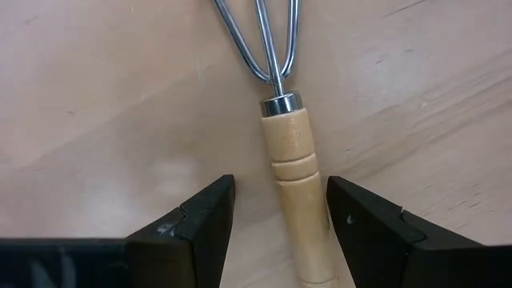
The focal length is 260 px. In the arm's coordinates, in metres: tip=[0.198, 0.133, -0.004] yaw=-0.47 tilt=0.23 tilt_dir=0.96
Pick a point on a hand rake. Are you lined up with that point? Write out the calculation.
Hand rake: pixel (290, 152)
Going straight down, the gripper lands at: (281, 191)
Offset right in the picture: about 0.002 m
Offset up in the picture: about 0.019 m
Picture right, in the arm's axes = (cos(yaw), sin(yaw)) = (cos(-0.47), sin(-0.47)) = (0.892, -0.453)
Picture up, in the arm's axes = (-sin(yaw), cos(yaw)) = (0.453, 0.892)
Move = offset right * picture right + offset up * picture up = 0.002 * (0.892, -0.453) + 0.019 * (0.453, 0.892) = (0.010, 0.016) m
Target = tip + move = (0.198, 0.133) + (0.010, 0.016) = (0.208, 0.149) m
Distance to move = sqrt(0.010^2 + 0.016^2) = 0.019 m
Lined up (within 0.02 m)? 0.019 < 0.02, so yes
